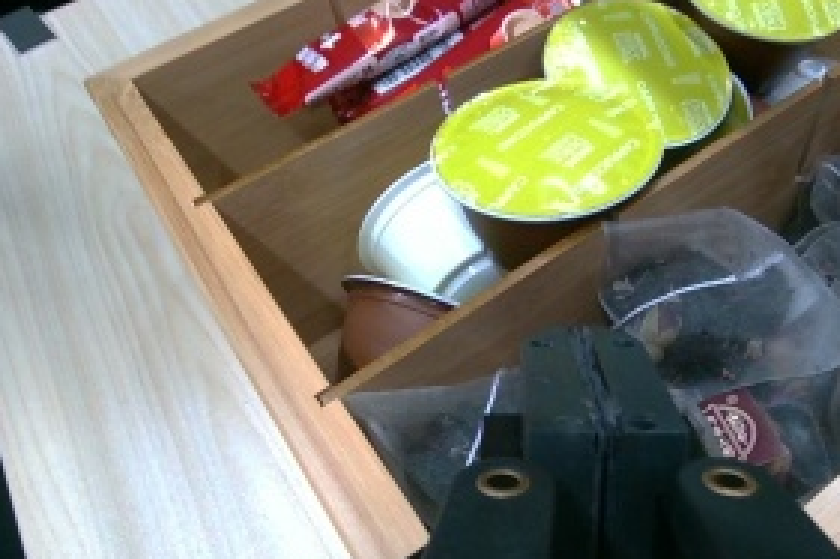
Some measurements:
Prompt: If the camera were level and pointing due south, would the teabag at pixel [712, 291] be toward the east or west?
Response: west

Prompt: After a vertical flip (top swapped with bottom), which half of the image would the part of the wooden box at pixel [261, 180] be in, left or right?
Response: left

